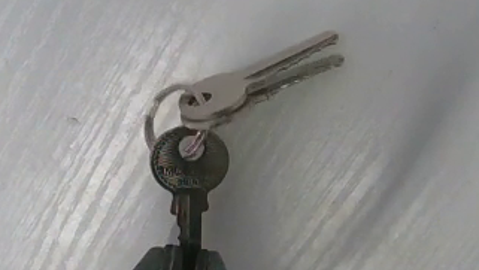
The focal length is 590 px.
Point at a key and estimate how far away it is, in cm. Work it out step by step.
Position in the image: (226, 93)
Endpoints: (180, 114), (325, 56)
Apparent span = √((325 − 180)² + (114 − 56)²) = 156 px
True span ≈ 4.0 cm
Depth = focal length × true span / apparent span = 590 × 4.0 / 156 = 15.1 cm
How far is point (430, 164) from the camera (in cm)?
15.2
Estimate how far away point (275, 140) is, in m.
0.153
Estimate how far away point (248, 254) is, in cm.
15.9
